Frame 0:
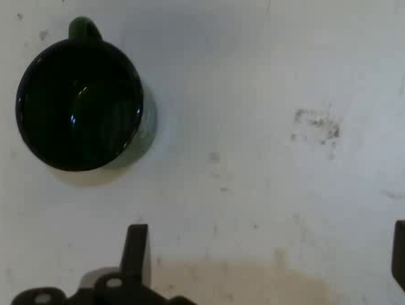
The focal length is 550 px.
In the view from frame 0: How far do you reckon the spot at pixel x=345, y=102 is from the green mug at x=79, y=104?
20.8 centimetres

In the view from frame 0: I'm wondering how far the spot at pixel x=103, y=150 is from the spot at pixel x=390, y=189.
21.9 centimetres

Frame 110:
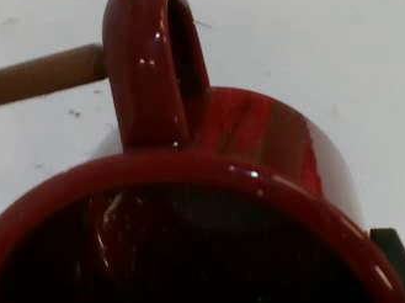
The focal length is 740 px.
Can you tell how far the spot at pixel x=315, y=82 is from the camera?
55.8 centimetres

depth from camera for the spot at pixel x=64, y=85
18.1 centimetres

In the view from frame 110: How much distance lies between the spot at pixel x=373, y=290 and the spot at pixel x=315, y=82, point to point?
44.3 centimetres

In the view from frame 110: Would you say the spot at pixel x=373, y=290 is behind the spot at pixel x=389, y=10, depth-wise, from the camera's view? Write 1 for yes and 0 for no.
0

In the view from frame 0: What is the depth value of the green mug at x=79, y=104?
44.3 centimetres

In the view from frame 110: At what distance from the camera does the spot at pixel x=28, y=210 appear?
12.6 centimetres

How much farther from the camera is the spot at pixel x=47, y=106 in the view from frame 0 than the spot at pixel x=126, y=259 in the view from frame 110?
22.4 centimetres

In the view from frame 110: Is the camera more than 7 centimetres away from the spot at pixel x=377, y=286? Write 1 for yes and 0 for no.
1

